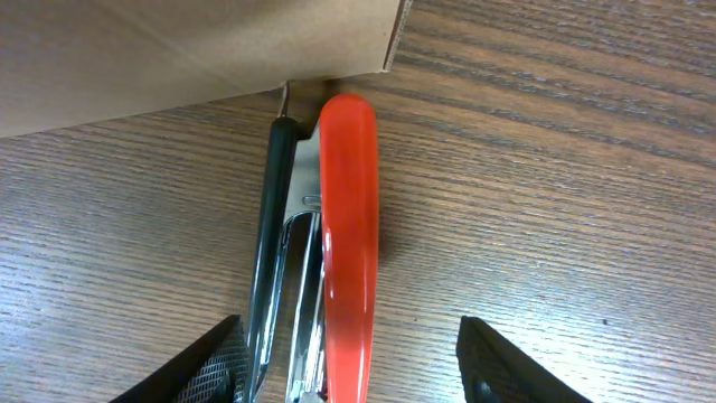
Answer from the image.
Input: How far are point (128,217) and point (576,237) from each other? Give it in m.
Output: 0.155
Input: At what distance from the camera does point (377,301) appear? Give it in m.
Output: 0.126
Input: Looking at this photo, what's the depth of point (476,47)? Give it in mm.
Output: 119
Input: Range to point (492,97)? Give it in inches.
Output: 4.7
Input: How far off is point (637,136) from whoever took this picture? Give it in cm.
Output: 12.2
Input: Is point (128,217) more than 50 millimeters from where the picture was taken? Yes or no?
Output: Yes
